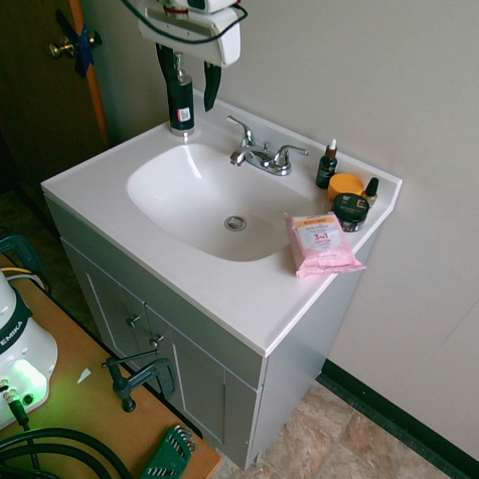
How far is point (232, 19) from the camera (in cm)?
57.7
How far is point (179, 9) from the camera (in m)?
0.587
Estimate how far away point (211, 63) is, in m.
0.628
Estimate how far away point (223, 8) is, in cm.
55.7
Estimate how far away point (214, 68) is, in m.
0.636
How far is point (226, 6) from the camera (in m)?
0.560
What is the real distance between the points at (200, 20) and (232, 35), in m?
0.051
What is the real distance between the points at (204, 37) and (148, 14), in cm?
12.6
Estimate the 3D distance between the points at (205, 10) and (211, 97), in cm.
15.0
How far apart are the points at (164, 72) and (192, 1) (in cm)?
17.3
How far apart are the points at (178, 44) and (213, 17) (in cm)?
10.2
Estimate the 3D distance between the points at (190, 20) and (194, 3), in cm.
4.5
